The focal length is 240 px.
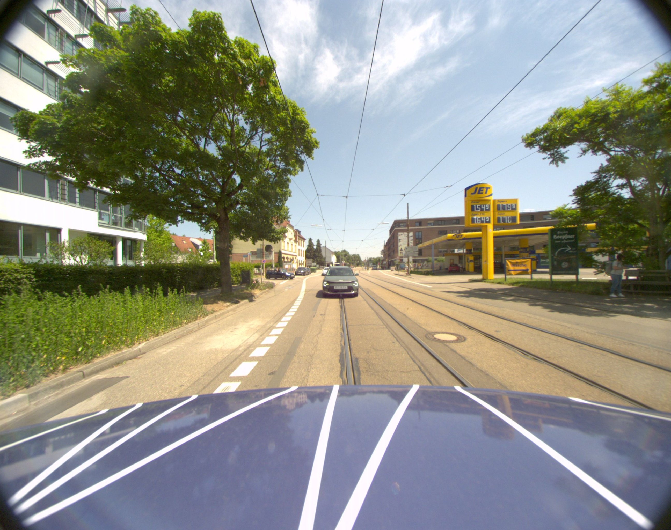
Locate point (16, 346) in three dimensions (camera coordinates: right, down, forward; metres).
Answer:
(-4.30, 1.05, 3.17)

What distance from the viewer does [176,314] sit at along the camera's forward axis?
6.51 meters

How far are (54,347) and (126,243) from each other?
69.0 feet

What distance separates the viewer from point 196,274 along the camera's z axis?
14.6m

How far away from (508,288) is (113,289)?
2039 cm

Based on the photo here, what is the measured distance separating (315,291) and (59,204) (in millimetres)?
16309

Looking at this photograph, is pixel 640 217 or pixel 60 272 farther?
pixel 640 217

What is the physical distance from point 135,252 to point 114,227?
2.33 meters

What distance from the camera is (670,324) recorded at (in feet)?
20.2

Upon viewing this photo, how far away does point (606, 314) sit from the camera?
756 cm

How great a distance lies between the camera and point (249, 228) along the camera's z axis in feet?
43.8

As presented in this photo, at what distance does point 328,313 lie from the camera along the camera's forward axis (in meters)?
8.43

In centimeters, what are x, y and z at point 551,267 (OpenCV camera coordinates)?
(1182, -1, 1295)

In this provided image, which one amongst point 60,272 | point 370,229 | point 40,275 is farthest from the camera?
point 370,229

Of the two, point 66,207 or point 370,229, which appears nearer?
point 66,207

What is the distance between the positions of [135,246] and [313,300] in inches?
773

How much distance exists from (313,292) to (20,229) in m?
17.3

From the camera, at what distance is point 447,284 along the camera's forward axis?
19.6 metres

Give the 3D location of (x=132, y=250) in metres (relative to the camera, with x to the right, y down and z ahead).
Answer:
(-17.59, -1.44, 20.29)

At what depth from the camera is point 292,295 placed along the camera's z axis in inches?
547

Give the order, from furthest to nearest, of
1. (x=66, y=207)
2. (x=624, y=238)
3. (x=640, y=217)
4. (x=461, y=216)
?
(x=461, y=216) > (x=66, y=207) > (x=624, y=238) > (x=640, y=217)

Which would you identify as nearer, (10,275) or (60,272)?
(10,275)

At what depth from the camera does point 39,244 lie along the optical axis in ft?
45.2
